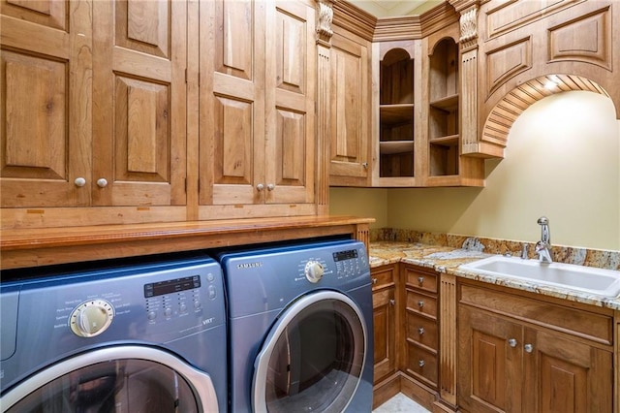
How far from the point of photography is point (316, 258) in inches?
47.8

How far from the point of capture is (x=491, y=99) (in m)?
1.78

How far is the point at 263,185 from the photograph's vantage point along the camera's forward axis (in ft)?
4.97

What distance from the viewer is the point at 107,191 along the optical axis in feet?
3.64

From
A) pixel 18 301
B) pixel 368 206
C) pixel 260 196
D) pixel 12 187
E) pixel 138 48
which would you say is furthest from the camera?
pixel 368 206

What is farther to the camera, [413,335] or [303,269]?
[413,335]

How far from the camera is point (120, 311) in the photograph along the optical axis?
80 cm

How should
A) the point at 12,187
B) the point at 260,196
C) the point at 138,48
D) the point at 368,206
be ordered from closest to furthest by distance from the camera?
1. the point at 12,187
2. the point at 138,48
3. the point at 260,196
4. the point at 368,206

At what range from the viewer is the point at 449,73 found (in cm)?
225

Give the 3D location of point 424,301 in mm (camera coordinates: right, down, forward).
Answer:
(710, 590, 1854)

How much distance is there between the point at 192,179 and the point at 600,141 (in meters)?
2.15

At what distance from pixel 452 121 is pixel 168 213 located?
2069 mm

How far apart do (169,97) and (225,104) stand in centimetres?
24

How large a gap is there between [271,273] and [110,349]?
20.0 inches

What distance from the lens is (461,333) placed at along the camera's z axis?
1.68m

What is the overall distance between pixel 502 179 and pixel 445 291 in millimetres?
922

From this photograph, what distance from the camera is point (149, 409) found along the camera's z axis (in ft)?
2.87

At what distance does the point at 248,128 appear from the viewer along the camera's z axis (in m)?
1.46

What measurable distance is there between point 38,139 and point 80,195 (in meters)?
0.22

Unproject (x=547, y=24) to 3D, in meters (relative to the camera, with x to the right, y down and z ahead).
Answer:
(1.21, -0.92, 1.52)

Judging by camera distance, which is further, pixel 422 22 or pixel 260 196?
pixel 422 22

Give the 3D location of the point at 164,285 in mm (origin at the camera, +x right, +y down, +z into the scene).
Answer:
(-432, 234, 889)

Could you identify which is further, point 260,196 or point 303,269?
point 260,196
